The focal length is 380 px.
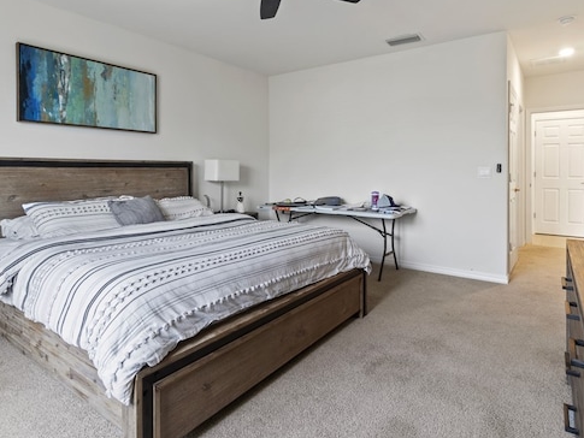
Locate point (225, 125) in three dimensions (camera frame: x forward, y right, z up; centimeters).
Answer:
(483, -84, 118)

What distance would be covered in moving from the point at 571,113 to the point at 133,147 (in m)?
6.67

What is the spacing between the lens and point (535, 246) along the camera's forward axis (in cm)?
595

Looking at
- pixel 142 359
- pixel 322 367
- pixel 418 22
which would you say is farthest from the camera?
pixel 418 22

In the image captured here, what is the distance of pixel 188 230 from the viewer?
281 cm

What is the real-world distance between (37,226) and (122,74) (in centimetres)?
174

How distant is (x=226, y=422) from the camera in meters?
1.74

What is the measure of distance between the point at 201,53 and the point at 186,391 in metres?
3.91

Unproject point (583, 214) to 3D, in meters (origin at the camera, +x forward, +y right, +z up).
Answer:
(6.37, 4.70, 0.07)

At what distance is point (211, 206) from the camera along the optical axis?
463cm

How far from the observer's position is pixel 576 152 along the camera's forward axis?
250 inches

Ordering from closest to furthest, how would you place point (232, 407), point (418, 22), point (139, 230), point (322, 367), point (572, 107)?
1. point (232, 407)
2. point (322, 367)
3. point (139, 230)
4. point (418, 22)
5. point (572, 107)

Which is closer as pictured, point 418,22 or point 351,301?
point 351,301

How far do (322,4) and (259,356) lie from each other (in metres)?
2.81

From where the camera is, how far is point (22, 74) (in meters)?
2.92

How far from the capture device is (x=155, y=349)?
139 cm

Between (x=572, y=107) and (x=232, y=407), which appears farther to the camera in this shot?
(x=572, y=107)

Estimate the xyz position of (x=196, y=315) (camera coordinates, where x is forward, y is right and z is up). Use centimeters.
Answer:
(161, -40, -41)

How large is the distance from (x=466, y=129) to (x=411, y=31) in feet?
3.78

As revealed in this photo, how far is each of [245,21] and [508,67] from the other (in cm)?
268

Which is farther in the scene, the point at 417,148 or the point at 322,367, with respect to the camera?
the point at 417,148

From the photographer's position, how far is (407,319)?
300 centimetres

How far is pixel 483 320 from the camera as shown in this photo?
2.99 m
